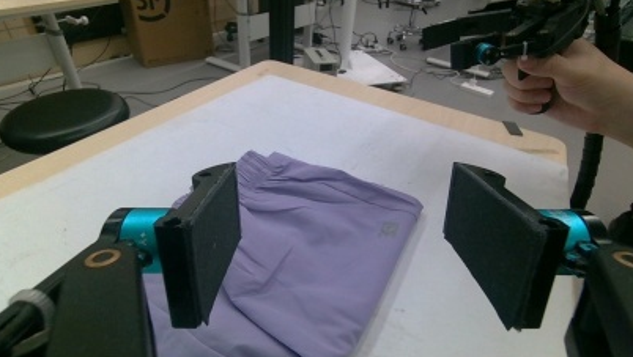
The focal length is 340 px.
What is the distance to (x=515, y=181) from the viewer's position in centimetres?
43.1

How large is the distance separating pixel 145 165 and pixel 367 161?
0.27 meters

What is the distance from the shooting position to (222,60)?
249.4 centimetres

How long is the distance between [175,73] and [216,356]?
8.075ft

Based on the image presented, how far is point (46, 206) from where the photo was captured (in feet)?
1.08

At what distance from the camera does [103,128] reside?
0.94 m

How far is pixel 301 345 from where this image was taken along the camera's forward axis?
0.22 meters

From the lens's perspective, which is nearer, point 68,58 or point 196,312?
point 196,312

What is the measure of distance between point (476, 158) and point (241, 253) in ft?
1.16

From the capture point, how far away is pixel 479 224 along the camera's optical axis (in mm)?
90

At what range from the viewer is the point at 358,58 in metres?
2.69

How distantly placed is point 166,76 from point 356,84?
199.7cm

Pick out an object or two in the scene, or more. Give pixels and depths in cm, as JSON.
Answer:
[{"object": "garment", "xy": [318, 253], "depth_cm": 29.7}]

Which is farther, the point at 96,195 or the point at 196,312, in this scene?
the point at 96,195

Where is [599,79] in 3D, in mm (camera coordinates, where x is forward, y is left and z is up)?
(302, -249, 88)

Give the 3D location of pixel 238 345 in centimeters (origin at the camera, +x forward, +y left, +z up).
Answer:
(21.0, 4.9, -10.4)

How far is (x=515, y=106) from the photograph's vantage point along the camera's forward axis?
36.0 centimetres

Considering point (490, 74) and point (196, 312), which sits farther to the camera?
point (490, 74)
